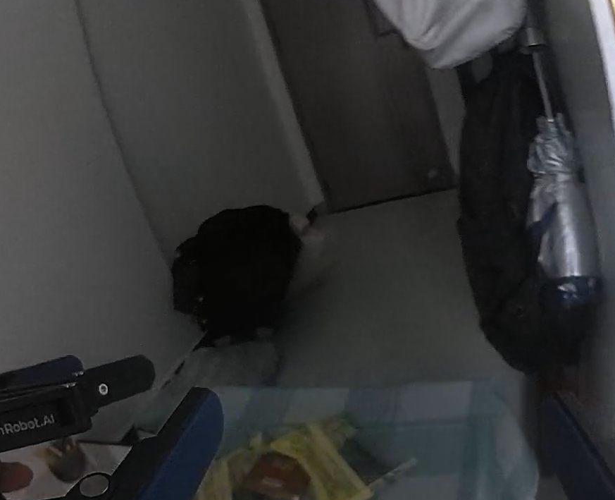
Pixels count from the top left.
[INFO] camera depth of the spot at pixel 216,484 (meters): 0.38
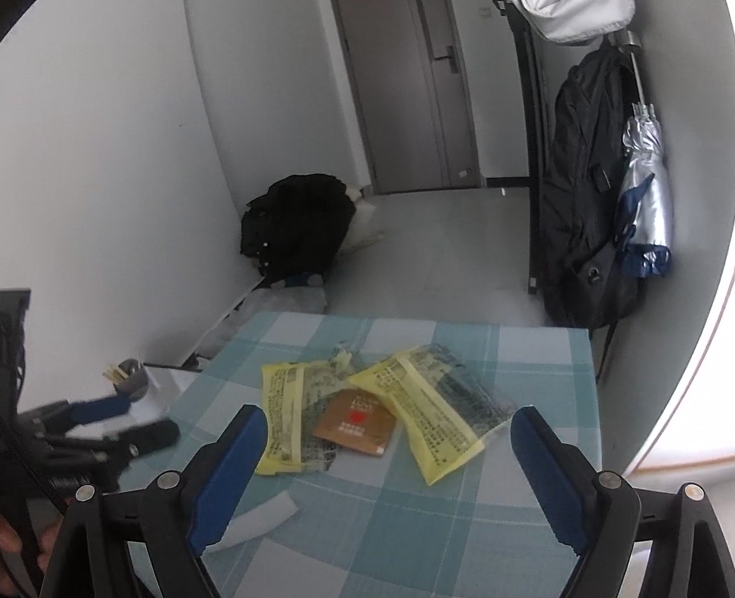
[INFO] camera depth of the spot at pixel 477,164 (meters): 2.07
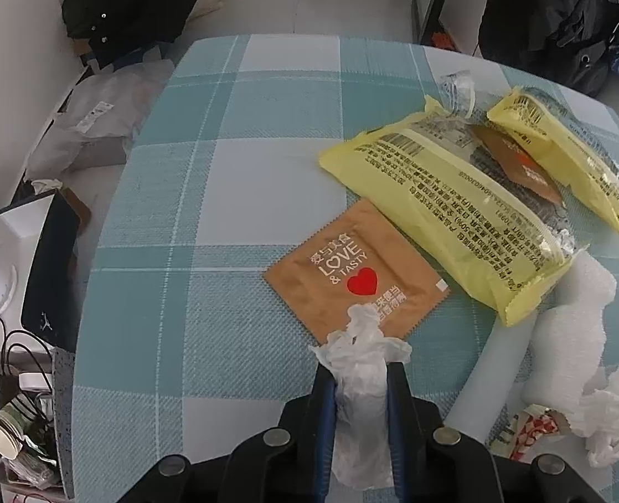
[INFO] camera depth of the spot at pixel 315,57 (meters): 0.22
